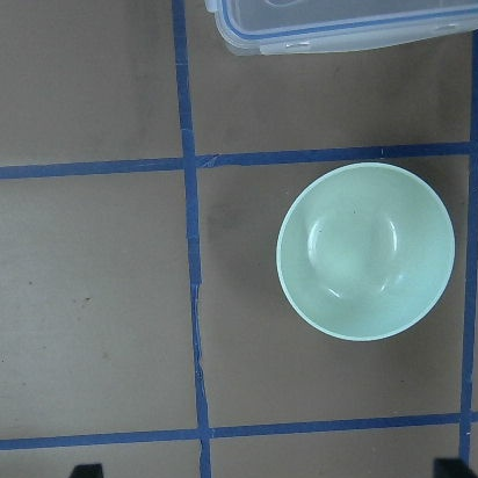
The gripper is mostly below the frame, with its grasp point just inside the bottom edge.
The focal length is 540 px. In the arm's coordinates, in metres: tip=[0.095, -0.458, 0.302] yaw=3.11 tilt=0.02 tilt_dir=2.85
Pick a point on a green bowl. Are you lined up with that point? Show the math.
Green bowl: pixel (366, 243)
Going straight down, the gripper lands at: (231, 303)
Offset right in the picture: about 0.114 m
Offset up in the picture: about 0.051 m
Picture right, in the arm's axes = (cos(yaw), sin(yaw)) = (cos(3.11), sin(3.11)) = (-1.000, 0.032)
Picture up, in the arm's axes = (-sin(yaw), cos(yaw)) = (-0.032, -1.000)
Move = offset right * picture right + offset up * picture up = 0.114 * (-1.000, 0.032) + 0.051 * (-0.032, -1.000) = (-0.116, -0.047) m
Goal = tip + move = (0.095, -0.458) + (-0.116, -0.047) = (-0.021, -0.505) m
Distance to move = sqrt((-0.116)^2 + (-0.047)^2) = 0.125 m
Lined up (within 0.02 m)? 0.125 >= 0.02, so no
